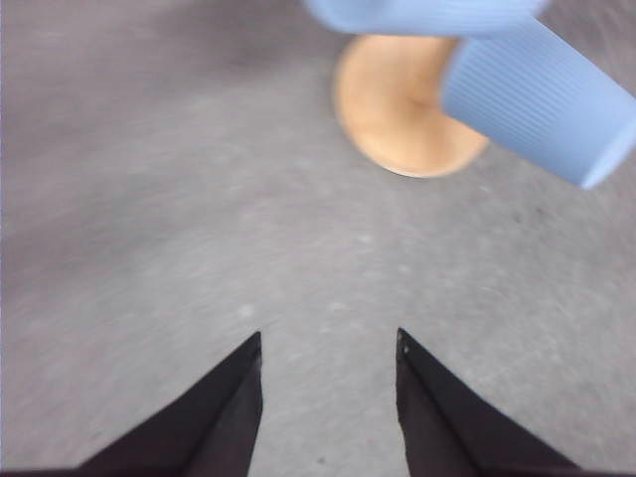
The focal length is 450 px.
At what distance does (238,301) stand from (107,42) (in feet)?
0.888

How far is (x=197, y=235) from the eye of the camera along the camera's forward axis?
1.317 feet

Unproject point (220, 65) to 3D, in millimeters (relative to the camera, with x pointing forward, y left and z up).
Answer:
(431, 105, 164)

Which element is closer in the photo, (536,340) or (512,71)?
(512,71)

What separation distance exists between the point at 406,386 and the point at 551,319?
0.372 metres

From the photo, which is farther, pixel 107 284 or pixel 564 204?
pixel 564 204

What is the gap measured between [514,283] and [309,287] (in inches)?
7.62

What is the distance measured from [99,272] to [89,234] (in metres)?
0.035

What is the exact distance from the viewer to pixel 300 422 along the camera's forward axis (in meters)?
0.384

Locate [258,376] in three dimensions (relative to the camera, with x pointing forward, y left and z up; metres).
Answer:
(0.110, 0.018, -0.034)

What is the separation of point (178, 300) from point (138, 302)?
3.3 cm

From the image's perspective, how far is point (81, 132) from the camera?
405mm

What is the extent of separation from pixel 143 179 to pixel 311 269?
17.0cm

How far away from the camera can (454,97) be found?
0.934ft

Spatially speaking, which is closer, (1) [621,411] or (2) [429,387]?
(2) [429,387]

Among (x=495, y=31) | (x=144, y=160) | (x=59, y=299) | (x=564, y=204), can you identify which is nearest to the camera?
(x=495, y=31)

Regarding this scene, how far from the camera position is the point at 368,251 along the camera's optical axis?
0.417 metres

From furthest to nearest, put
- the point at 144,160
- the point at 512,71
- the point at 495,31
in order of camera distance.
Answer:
the point at 144,160 → the point at 512,71 → the point at 495,31

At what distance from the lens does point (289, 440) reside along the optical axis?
0.381 meters

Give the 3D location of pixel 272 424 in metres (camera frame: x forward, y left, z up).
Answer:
(0.381, 0.049, -0.157)

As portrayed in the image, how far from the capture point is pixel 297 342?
395 millimetres

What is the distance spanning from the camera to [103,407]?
36.9 cm

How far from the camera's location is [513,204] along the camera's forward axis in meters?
0.441
